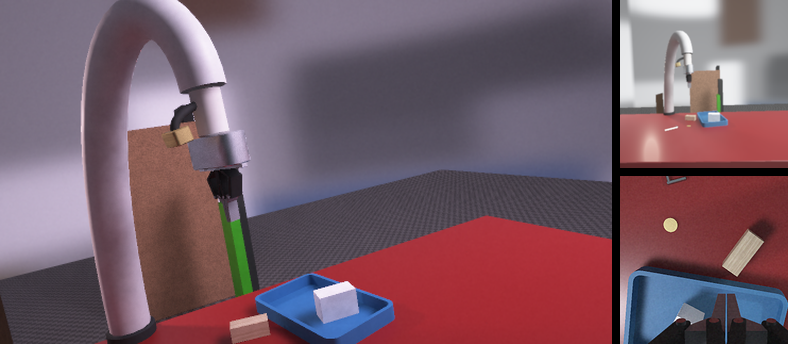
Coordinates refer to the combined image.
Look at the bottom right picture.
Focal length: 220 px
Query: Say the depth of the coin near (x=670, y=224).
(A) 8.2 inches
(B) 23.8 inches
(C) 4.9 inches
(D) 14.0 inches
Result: (D) 14.0 inches
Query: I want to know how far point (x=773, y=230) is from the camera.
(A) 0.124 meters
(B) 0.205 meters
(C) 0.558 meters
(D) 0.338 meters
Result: (D) 0.338 meters
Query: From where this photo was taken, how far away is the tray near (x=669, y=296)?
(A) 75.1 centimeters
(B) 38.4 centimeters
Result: (B) 38.4 centimeters
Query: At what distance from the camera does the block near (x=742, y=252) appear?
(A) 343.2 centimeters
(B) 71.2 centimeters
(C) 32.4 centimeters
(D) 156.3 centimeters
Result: (C) 32.4 centimeters
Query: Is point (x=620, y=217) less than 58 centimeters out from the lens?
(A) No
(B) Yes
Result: (B) Yes
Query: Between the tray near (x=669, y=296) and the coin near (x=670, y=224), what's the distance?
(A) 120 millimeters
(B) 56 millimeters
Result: (A) 120 millimeters
